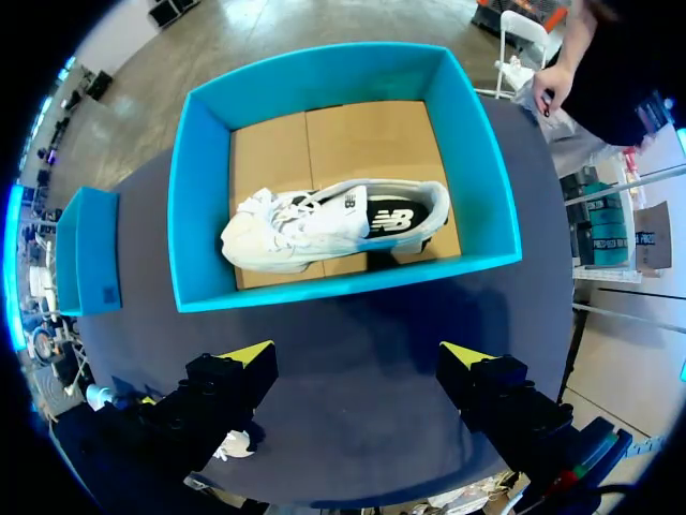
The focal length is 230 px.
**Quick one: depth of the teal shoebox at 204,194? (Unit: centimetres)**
Maybe 24.9 centimetres.

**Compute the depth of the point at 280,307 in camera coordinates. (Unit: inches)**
12.8 inches, roughly.

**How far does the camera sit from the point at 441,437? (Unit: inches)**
13.1 inches or so.

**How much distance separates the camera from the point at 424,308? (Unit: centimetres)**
Around 32.7 centimetres.

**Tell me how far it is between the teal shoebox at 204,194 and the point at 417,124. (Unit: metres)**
They're about 0.351 metres apart.

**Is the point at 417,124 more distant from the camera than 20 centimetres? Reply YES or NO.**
YES

